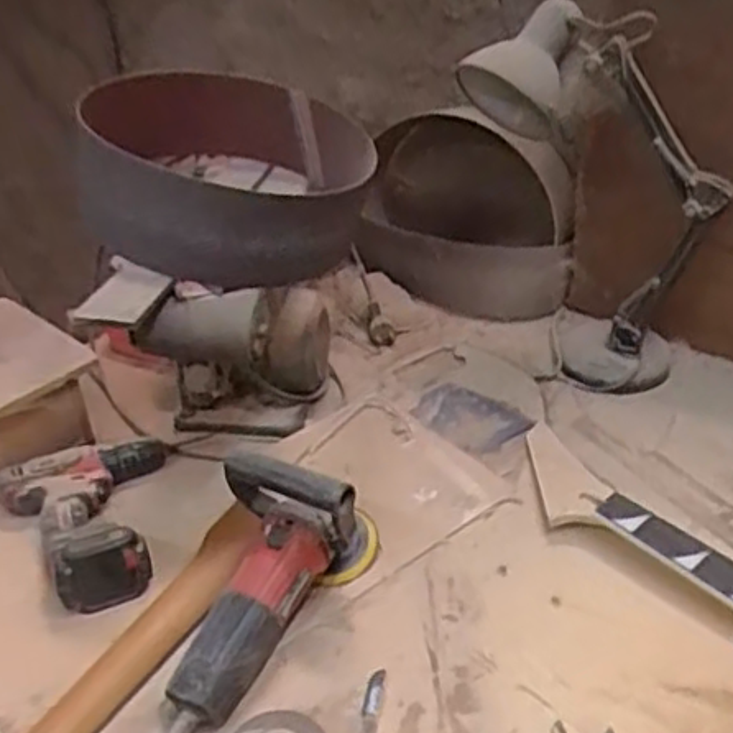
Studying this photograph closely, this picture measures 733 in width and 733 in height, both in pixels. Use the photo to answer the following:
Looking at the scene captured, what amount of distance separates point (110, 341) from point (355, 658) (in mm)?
621

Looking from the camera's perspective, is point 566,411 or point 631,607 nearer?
point 631,607

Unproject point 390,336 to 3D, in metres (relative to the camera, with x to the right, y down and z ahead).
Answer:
(0.033, -0.041, 1.248)

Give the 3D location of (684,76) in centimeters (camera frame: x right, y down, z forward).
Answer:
(33.2, -30.2, 95.3)

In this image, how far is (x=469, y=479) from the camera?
1023 mm

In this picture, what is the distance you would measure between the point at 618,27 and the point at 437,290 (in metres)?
0.447

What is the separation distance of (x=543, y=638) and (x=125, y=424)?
64.3 cm

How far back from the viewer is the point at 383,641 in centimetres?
84.2

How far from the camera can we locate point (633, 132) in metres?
1.054

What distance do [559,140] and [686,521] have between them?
1.529ft

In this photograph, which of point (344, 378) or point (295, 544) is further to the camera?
point (344, 378)

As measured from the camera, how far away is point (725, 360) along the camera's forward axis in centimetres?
117.0

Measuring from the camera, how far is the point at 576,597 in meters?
0.867

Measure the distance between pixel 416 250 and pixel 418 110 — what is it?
0.214m

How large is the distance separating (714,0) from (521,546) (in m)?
0.574

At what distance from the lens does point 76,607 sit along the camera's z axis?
2.879 feet

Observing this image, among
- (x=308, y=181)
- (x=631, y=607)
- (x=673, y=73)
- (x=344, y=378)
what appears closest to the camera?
(x=631, y=607)

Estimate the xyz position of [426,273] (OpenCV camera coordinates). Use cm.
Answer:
(8.4, -12.9, 127.6)

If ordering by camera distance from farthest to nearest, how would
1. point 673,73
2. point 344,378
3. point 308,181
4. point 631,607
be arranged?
point 344,378, point 308,181, point 673,73, point 631,607

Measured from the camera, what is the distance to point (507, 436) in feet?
3.523

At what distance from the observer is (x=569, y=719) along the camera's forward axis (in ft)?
2.549

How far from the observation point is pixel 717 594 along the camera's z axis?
0.825 metres

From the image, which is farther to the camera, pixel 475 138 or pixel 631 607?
pixel 475 138
